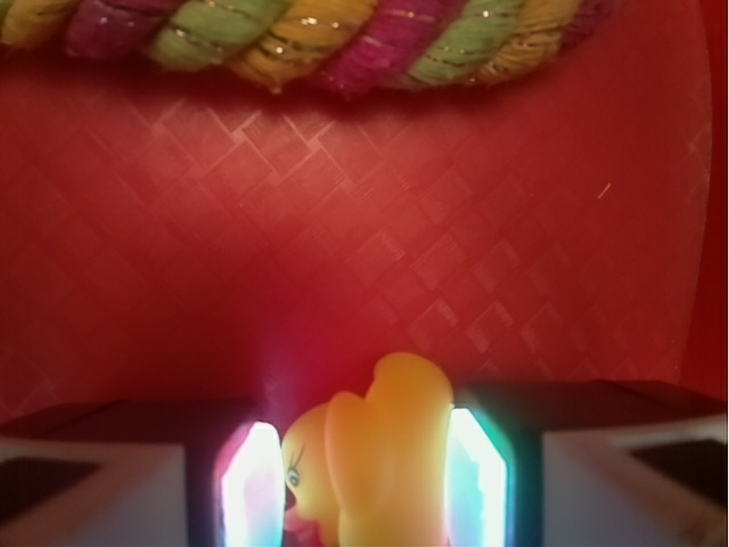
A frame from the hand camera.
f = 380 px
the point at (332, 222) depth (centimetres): 6
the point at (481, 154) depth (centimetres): 6
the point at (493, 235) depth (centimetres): 7
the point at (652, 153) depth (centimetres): 7
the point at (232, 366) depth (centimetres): 6
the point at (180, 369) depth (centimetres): 6
